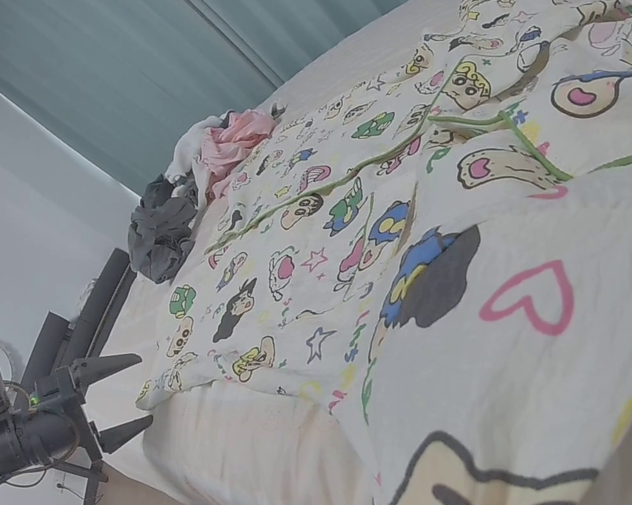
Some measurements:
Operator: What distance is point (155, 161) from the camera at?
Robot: Approximately 240.5 cm.
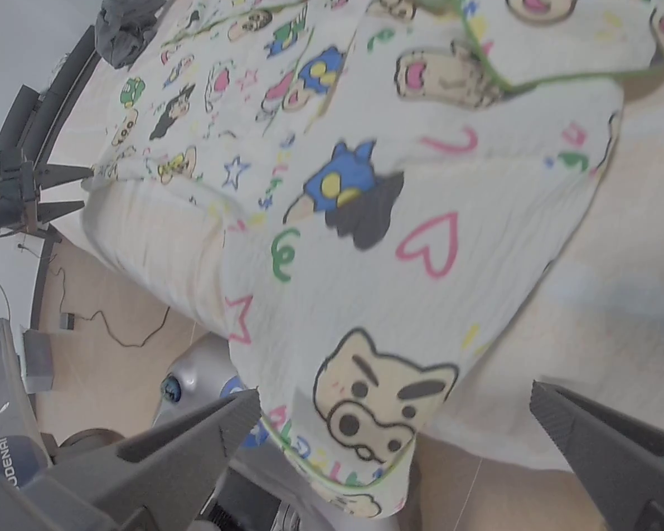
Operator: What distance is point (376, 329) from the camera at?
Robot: Approximately 9.5 cm.
